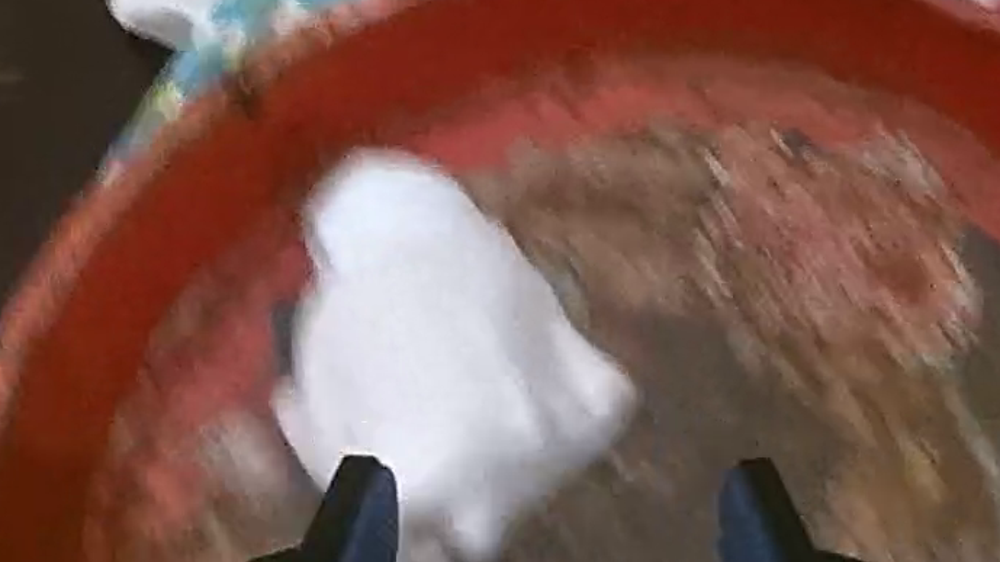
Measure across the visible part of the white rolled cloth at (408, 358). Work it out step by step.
Actual size ≈ 7.6 cm
Edge pixels: (304, 235), (535, 509)
Apparent size = √((535 - 304)² + (509 - 235)²) = 358 px
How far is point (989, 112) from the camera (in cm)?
24.7
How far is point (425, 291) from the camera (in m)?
0.176
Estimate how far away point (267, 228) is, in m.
0.231
